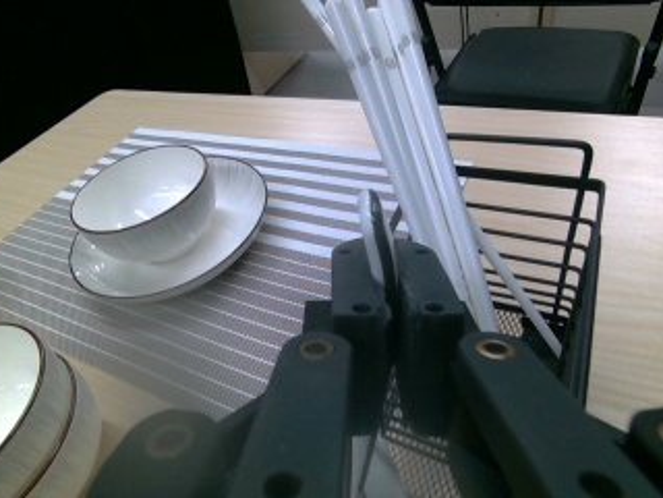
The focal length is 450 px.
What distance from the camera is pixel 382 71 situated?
0.20 meters

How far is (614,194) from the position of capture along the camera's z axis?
1.173 ft

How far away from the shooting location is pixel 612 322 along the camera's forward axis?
282 millimetres

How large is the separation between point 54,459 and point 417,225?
0.691 ft

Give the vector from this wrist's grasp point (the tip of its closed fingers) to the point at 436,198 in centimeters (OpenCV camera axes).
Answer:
(3.6, -3.1, 8.9)

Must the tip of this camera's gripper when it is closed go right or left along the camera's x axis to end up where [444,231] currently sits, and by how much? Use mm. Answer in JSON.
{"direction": "right", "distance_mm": 39}

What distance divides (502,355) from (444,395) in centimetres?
1.6

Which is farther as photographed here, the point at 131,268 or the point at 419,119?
the point at 131,268

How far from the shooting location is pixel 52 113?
142.6 cm

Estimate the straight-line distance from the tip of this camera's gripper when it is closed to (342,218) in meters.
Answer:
0.29

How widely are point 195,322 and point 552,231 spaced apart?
0.29 m

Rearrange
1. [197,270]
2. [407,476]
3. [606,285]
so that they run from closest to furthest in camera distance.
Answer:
1. [407,476]
2. [606,285]
3. [197,270]

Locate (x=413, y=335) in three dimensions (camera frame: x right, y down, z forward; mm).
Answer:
(15, 15, 79)

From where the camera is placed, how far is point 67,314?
387 mm

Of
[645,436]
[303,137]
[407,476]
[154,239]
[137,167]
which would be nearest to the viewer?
[645,436]

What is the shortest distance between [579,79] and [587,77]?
0.02m

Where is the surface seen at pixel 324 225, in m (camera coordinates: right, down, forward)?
(-0.006, -0.021, 0.402)

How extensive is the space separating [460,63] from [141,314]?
37.20 inches

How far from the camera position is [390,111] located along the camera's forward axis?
203mm

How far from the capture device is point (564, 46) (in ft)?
3.26

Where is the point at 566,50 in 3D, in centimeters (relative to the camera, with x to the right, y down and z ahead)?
(52.5, -44.1, 98.4)

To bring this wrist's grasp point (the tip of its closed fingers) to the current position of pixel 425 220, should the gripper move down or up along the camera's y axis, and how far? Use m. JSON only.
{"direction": "up", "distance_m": 0.021}

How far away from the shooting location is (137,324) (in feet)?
1.19

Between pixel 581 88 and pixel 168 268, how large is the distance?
0.86 meters

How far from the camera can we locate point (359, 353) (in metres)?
0.08

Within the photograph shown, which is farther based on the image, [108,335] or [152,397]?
[108,335]
